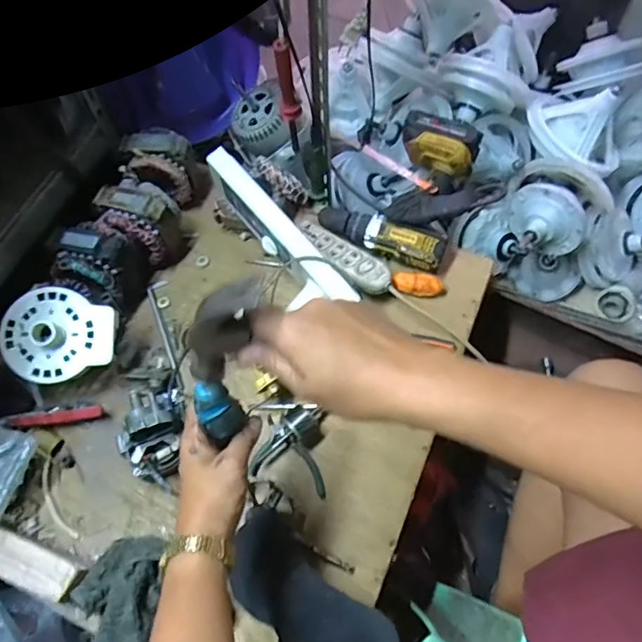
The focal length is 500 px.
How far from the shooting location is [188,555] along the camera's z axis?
35.7cm

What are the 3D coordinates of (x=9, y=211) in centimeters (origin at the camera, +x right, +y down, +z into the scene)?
(-44.2, -15.6, 70.8)

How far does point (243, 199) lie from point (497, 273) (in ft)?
1.658

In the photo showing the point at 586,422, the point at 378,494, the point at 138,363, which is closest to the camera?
the point at 586,422

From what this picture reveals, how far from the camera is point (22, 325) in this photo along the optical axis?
24.13 inches

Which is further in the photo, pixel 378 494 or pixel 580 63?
pixel 580 63

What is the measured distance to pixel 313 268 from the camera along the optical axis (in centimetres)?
62.9

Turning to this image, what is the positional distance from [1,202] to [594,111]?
0.881m

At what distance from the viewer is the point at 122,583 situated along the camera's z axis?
53.1 centimetres

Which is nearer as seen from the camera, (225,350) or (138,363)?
(225,350)

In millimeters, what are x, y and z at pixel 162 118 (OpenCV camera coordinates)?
(-277, -354, 873)

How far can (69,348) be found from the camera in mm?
616

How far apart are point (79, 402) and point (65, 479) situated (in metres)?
0.098

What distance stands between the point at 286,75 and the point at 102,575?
0.626 metres

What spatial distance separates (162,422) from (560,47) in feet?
2.805

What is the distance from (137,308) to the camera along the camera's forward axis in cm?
73.8

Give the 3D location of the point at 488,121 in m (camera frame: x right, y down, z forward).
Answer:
(0.274, -0.326, 0.816)

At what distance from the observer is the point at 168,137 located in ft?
2.479

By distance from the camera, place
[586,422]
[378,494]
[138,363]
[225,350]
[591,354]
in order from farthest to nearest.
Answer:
[591,354]
[138,363]
[378,494]
[225,350]
[586,422]

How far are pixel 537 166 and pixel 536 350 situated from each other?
0.323 metres

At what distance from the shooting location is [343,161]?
883mm

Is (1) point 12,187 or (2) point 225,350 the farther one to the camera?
(1) point 12,187

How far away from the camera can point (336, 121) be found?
925 mm
